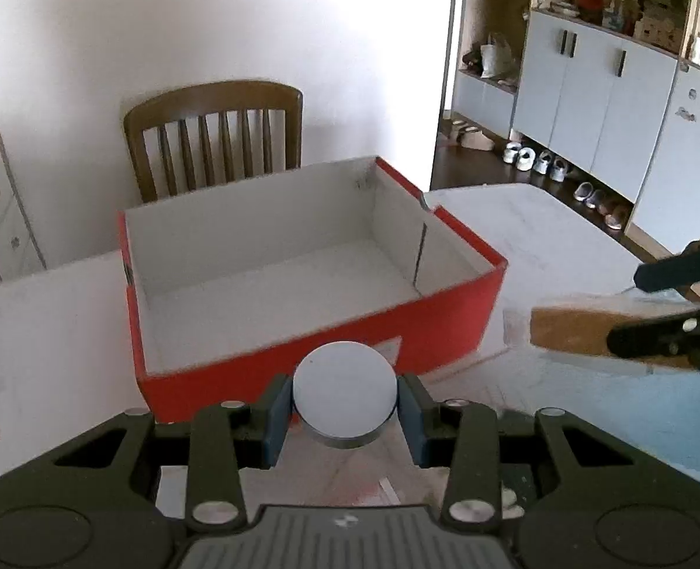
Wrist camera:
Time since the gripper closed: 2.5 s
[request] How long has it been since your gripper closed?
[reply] It has been 2.5 seconds since my gripper closed.
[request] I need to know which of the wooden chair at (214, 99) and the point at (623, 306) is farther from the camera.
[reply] The wooden chair at (214, 99).
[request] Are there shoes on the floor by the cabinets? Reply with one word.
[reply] Yes
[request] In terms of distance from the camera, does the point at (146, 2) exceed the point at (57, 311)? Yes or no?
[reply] Yes.
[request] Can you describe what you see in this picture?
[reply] My black gripper is holding a round, pale disc-shaped object in front of an open, empty box on a table, with a chair and cabinets behind it.
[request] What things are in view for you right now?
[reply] I can see a round pale object in my gripper, an open red and white box, a table, a wooden chair, white cabinets and some shoes.
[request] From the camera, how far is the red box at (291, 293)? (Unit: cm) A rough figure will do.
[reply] Approx. 43 cm.
